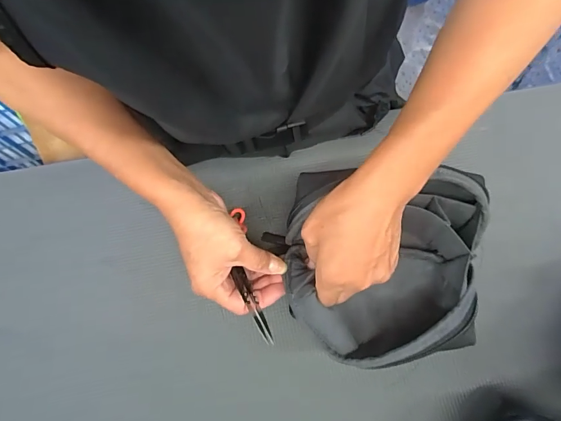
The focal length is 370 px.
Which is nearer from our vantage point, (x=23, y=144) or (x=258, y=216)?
(x=258, y=216)

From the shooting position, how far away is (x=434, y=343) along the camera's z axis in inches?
10.76

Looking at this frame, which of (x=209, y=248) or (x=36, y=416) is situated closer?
(x=209, y=248)

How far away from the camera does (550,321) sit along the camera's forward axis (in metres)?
0.355

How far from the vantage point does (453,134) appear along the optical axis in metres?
0.241

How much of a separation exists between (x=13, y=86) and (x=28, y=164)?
108.0 centimetres

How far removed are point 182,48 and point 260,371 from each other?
0.460 meters

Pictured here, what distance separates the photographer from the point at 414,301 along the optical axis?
1.089ft

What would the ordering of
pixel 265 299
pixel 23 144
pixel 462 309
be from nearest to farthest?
pixel 462 309
pixel 265 299
pixel 23 144

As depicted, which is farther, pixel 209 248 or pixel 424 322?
pixel 424 322

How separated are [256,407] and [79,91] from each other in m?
0.445

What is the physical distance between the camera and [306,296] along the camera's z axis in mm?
295

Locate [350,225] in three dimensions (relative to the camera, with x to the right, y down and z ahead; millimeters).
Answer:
(49, 11, 262)

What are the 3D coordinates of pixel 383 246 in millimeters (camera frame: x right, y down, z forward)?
(75, 27, 270)

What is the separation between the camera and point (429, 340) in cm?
27.3

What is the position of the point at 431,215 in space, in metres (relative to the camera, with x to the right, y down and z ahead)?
(0.126, 0.005, 0.309)

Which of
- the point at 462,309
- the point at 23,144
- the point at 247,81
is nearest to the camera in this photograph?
the point at 247,81

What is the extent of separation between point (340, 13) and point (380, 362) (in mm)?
238

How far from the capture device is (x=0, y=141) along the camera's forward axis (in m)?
1.022

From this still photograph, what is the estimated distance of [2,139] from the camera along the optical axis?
101.7 centimetres

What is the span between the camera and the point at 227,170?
0.387 m

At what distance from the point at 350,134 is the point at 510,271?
220 millimetres

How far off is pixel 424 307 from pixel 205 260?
7.74 inches
